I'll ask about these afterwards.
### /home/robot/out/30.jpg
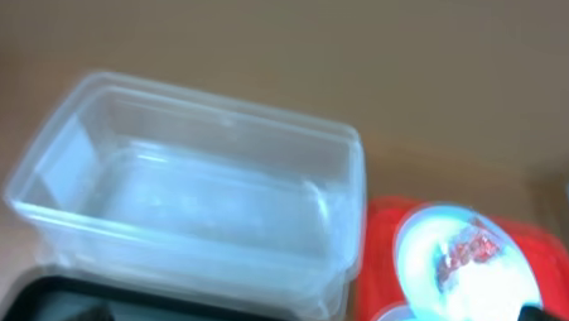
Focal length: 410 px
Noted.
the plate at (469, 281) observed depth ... 484 millimetres.
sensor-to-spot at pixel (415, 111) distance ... 582 millimetres.
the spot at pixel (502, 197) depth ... 600 millimetres.
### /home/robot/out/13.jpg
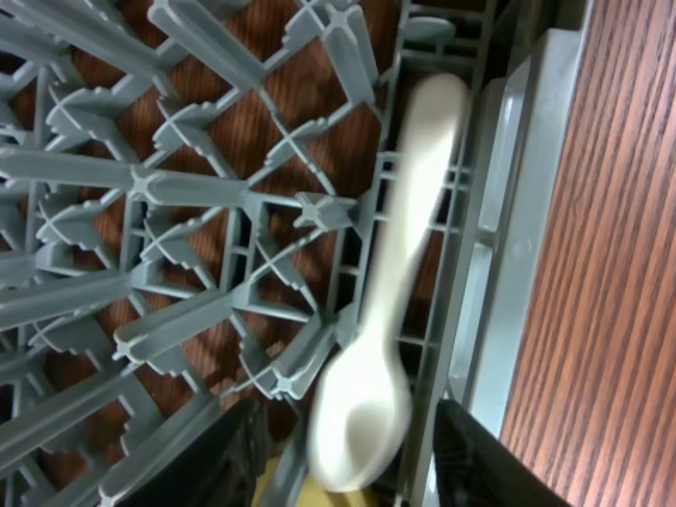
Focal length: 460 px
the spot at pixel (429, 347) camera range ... 207 millimetres.
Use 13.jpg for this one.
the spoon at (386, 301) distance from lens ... 202 millimetres.
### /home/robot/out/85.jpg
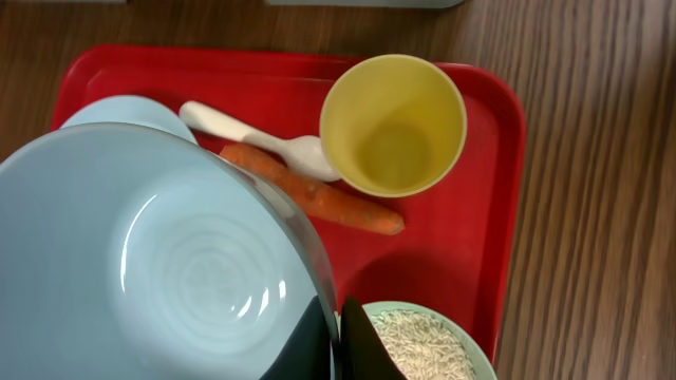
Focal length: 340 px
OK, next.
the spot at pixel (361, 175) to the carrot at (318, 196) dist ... 44 millimetres.
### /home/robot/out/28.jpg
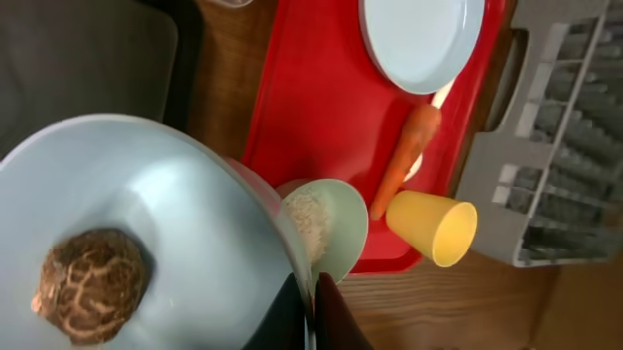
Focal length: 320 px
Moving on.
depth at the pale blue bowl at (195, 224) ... 138 millimetres.
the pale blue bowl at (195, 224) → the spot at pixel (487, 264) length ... 610 millimetres.
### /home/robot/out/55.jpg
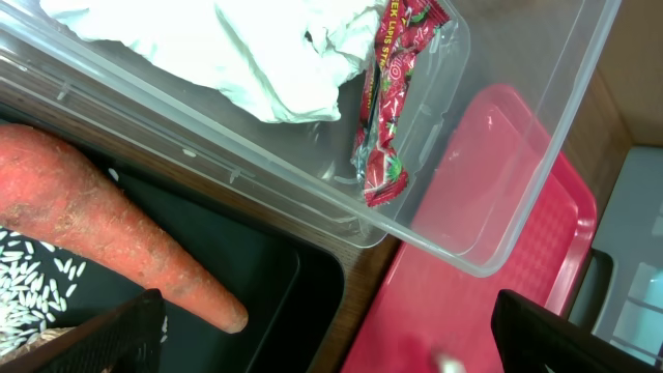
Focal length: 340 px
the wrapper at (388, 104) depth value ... 210 millimetres.
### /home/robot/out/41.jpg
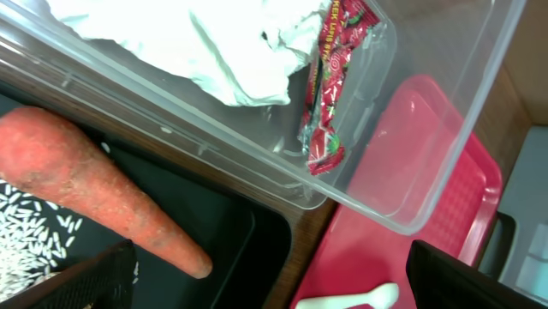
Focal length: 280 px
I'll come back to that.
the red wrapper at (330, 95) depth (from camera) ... 212 millimetres.
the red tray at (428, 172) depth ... 167 millimetres.
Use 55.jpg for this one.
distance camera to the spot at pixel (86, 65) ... 151 millimetres.
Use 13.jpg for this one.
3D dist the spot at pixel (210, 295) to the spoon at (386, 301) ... 79 millimetres.
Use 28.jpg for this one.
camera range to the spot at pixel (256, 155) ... 287 millimetres.
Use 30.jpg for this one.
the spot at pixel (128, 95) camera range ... 477 millimetres.
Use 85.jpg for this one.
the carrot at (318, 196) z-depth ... 244 millimetres.
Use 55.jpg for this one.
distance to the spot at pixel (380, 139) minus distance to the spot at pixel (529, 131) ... 34 millimetres.
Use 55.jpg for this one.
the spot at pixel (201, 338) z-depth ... 196 millimetres.
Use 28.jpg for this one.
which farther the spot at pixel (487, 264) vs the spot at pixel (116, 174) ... The spot at pixel (487, 264).
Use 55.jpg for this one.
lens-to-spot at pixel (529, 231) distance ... 364 millimetres.
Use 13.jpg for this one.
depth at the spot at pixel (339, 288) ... 215 millimetres.
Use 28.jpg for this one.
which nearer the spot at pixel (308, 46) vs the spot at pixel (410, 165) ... The spot at pixel (308, 46).
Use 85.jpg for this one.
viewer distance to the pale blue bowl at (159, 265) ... 134 millimetres.
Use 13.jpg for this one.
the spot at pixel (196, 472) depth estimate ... 62 millimetres.
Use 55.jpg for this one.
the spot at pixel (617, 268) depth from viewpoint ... 429 millimetres.
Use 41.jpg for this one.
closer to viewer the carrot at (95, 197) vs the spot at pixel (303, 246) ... The carrot at (95, 197).
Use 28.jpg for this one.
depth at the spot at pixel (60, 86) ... 203 millimetres.
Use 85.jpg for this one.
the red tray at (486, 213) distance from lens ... 243 millimetres.
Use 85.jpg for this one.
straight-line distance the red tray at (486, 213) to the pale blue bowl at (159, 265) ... 207 millimetres.
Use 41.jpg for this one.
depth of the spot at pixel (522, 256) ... 408 millimetres.
